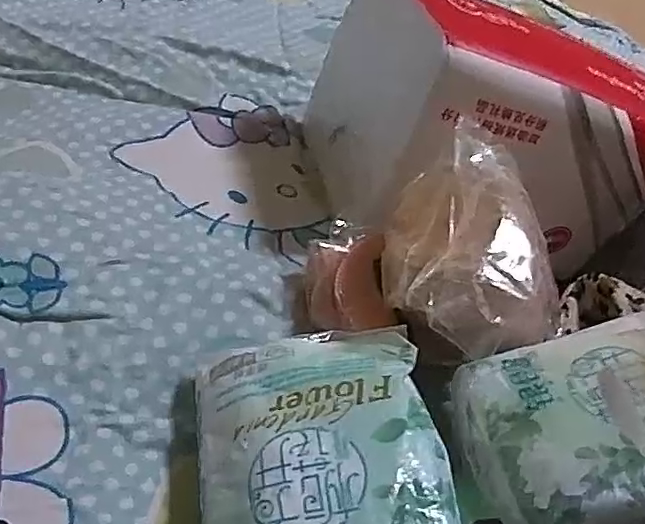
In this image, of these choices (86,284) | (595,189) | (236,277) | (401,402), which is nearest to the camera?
(401,402)

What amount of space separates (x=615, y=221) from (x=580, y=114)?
60mm

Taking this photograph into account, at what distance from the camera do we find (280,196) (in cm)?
21.9

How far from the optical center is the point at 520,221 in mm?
160

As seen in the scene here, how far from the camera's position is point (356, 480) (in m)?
0.119

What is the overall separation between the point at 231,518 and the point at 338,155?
0.142 meters

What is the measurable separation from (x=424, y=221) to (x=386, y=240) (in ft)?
0.039

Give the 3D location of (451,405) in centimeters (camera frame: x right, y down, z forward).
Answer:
(3.2, 3.4, 14.4)

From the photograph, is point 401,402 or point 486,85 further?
point 486,85

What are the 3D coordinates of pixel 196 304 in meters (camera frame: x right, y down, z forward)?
(-0.035, 0.012, 0.167)

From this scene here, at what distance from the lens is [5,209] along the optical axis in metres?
0.161

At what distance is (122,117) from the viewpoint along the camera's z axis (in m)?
0.212

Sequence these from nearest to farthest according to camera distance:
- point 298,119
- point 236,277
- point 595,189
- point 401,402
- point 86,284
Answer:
point 401,402 < point 86,284 < point 236,277 < point 595,189 < point 298,119

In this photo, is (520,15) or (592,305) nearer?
(592,305)

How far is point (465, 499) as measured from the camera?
0.129 m

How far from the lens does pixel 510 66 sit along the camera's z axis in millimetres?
175

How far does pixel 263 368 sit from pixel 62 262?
6.4 cm

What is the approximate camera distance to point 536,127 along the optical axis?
7.32 inches

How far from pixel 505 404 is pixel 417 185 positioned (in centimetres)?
6.4

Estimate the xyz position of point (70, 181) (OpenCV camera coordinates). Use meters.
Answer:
(-0.078, -0.027, 0.180)

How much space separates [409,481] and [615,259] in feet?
0.510

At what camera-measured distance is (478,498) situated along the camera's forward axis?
12.7cm

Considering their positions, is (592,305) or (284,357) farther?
(592,305)
